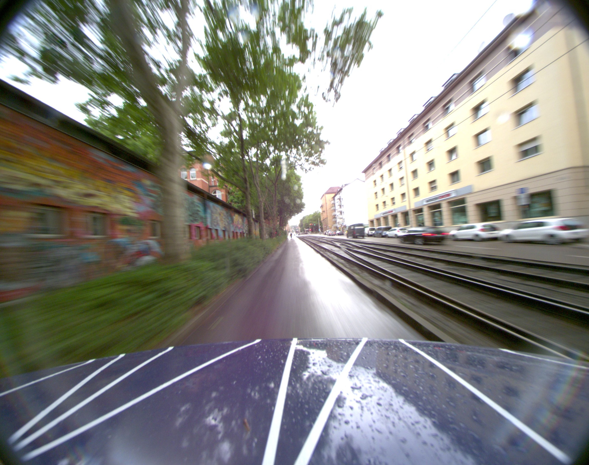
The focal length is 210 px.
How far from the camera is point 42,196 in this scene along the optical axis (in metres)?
5.50

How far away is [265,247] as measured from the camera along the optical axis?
41.9 feet

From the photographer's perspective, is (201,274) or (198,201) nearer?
(201,274)

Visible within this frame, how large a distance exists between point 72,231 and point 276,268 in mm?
7140

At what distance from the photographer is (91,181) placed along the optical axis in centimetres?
691

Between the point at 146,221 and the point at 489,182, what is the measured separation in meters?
27.9

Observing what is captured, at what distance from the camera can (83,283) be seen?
6407 mm

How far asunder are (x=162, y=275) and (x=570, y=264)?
1282 centimetres

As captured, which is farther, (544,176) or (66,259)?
(544,176)

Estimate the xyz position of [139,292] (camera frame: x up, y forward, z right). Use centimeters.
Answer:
(-98, 351, -265)

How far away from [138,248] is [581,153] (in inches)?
1084

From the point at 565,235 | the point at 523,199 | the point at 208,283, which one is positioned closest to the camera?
the point at 208,283

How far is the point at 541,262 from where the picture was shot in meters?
7.89

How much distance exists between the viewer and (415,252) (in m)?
12.7

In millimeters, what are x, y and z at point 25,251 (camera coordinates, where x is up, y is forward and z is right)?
(-416, 5072, -6617)

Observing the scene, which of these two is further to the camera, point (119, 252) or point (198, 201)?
point (198, 201)

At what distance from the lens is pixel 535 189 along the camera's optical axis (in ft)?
53.1

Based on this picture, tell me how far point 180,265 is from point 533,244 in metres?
19.3

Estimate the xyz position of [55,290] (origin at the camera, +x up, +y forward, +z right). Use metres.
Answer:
(-1.50, 5.63, -6.55)

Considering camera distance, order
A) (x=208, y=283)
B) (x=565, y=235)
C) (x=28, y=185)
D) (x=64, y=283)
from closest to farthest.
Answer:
(x=208, y=283) → (x=28, y=185) → (x=64, y=283) → (x=565, y=235)

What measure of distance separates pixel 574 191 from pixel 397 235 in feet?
52.3

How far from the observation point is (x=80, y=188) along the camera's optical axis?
6552 millimetres

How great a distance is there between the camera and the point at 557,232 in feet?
37.9
